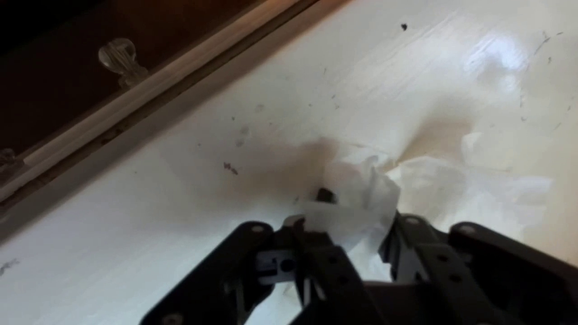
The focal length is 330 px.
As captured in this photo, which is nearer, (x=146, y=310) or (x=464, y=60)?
(x=146, y=310)

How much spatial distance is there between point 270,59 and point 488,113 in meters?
0.16

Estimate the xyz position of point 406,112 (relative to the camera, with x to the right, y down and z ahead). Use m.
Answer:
(0.065, -0.030, 0.188)

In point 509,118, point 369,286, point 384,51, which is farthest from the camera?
point 509,118

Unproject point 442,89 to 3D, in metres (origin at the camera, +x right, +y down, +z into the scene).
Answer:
(0.090, -0.045, 0.197)

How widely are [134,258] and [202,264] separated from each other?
50mm

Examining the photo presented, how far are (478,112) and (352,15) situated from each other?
4.62 inches

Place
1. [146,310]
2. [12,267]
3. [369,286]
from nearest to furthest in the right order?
[369,286], [12,267], [146,310]

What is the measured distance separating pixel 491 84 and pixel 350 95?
11.4 centimetres

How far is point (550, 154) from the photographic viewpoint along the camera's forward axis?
0.907 ft

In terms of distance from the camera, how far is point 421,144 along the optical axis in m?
0.20

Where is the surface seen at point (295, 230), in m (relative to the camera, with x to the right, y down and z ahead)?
(0.001, 0.025, 0.123)

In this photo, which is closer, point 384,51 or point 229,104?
point 229,104

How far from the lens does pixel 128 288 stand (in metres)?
0.14

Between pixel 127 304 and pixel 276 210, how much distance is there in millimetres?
75

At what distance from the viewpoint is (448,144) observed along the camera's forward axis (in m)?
0.21

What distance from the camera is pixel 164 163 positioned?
0.13 meters

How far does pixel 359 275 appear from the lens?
90 millimetres

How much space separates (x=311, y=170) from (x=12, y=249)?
4.82 inches

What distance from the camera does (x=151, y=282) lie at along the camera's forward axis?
0.14 meters

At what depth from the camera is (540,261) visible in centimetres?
10.2

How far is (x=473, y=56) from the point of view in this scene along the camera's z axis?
0.20m

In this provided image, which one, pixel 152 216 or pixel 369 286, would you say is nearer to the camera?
pixel 369 286
